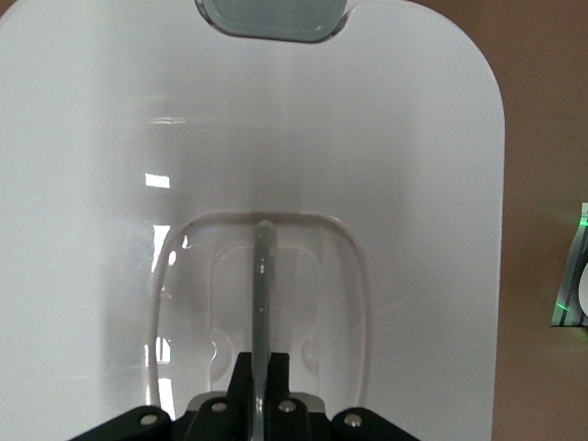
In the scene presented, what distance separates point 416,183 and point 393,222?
24 mm

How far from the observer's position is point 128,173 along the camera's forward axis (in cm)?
19.1

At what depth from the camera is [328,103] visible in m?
0.204

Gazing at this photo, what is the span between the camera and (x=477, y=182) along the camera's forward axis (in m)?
0.215

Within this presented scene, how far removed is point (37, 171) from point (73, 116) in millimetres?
30

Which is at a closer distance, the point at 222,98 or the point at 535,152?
the point at 222,98

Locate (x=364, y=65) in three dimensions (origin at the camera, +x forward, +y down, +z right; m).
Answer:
(0.205, -0.080, 0.036)

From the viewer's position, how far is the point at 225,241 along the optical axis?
199 mm

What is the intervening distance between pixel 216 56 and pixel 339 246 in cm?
11.4

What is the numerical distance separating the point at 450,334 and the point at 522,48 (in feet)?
1.190

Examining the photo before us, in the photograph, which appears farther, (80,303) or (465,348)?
(465,348)

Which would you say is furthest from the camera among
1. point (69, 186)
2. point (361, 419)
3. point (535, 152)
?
point (535, 152)

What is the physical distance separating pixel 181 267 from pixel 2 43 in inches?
4.98

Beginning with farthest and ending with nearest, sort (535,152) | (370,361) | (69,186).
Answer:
(535,152)
(370,361)
(69,186)

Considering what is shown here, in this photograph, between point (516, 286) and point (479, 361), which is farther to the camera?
point (516, 286)

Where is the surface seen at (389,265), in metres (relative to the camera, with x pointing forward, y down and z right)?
(0.214, 0.024, 0.051)

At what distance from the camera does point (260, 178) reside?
0.201 metres

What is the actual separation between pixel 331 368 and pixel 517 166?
14.46 inches

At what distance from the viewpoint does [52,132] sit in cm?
18.1

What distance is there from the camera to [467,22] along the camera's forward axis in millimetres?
411

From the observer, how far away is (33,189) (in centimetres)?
17.9

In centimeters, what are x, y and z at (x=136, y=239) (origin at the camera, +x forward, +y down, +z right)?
(19.2, 0.9, -7.7)

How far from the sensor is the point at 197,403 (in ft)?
0.419
